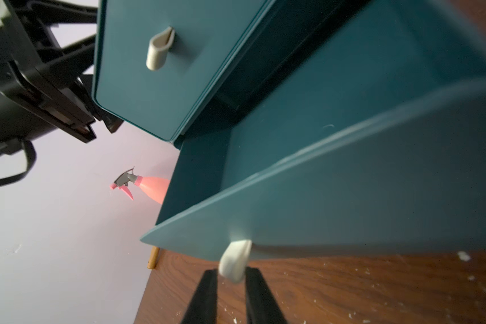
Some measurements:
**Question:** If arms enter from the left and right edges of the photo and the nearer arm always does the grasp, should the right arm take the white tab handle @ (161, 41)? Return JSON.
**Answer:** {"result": "no"}

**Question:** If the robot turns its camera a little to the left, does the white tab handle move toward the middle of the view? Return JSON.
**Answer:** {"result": "yes"}

